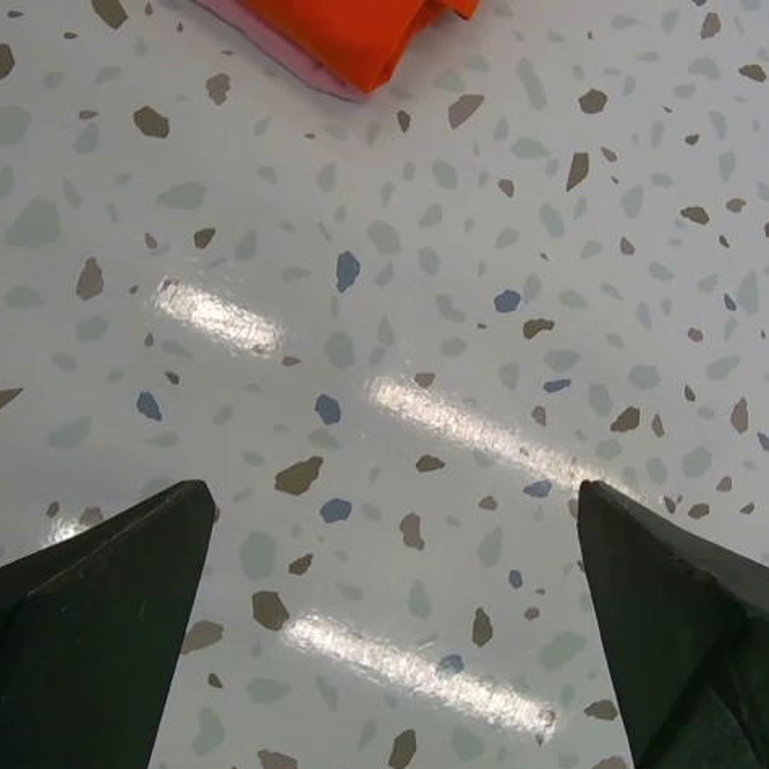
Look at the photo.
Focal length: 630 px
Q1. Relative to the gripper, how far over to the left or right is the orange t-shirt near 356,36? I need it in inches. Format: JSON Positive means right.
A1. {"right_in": -0.9}

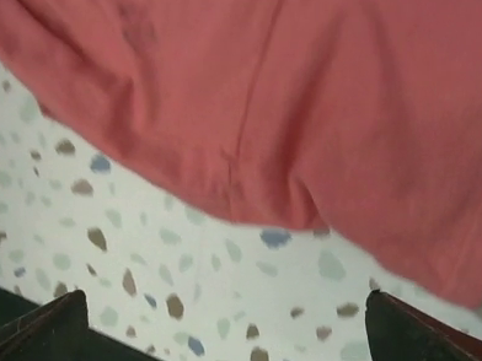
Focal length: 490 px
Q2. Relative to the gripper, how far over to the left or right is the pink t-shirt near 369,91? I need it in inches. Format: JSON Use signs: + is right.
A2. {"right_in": 2.8}

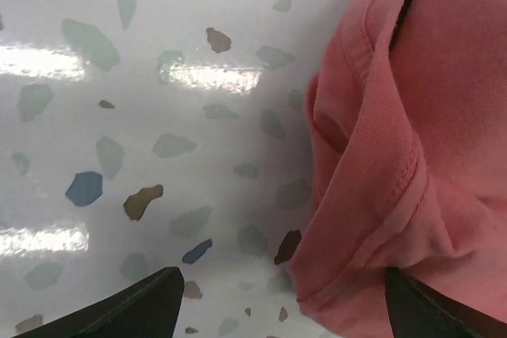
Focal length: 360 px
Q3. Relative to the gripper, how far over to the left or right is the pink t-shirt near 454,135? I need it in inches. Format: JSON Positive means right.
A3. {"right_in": 2.5}

